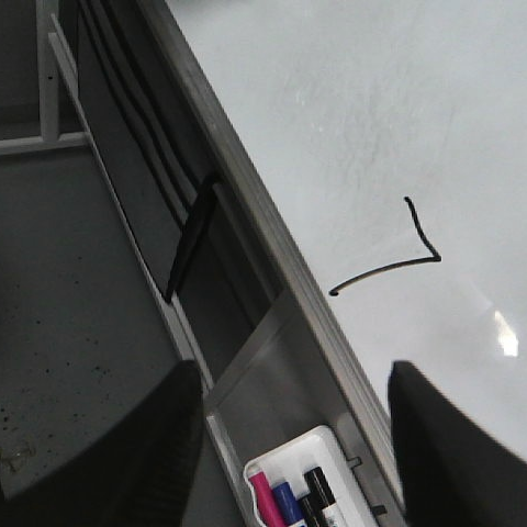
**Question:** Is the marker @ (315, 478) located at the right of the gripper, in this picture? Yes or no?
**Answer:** Yes.

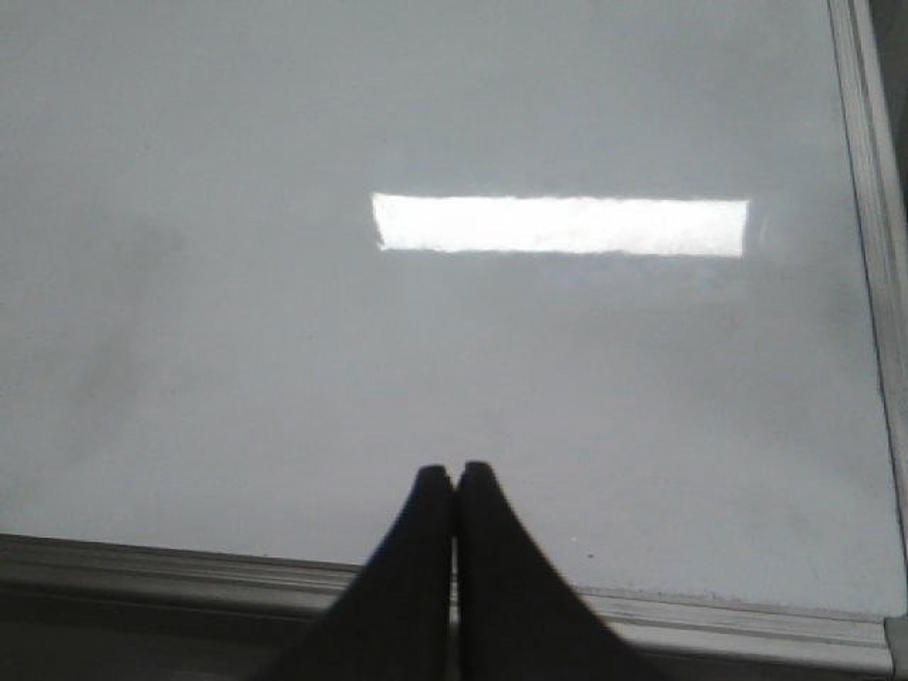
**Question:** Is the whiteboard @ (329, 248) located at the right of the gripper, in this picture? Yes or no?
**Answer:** No.

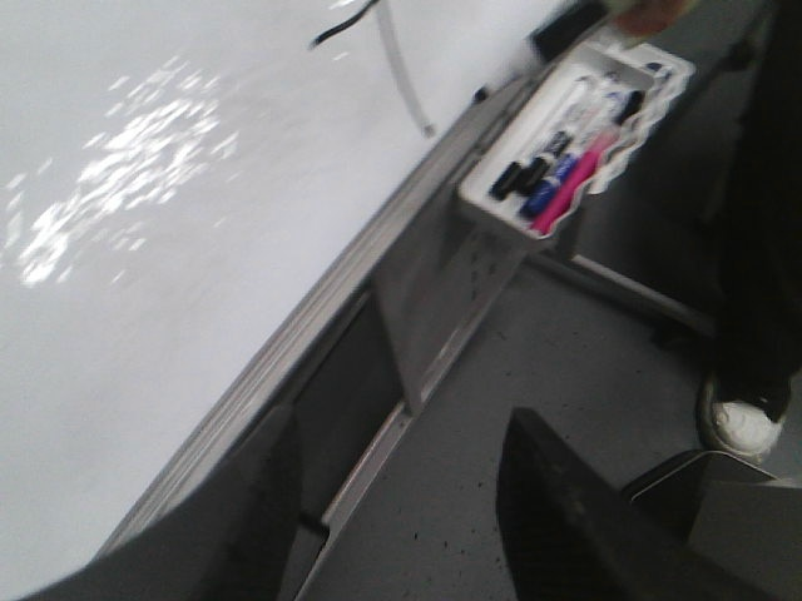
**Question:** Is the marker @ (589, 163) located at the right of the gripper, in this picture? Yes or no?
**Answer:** Yes.

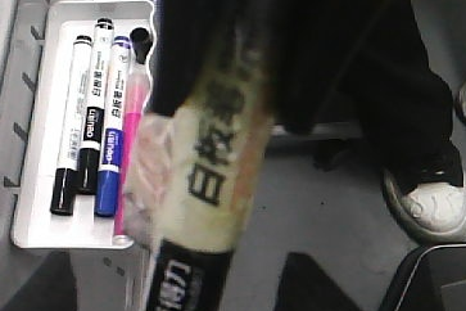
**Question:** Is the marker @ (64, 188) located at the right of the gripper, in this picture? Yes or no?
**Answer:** No.

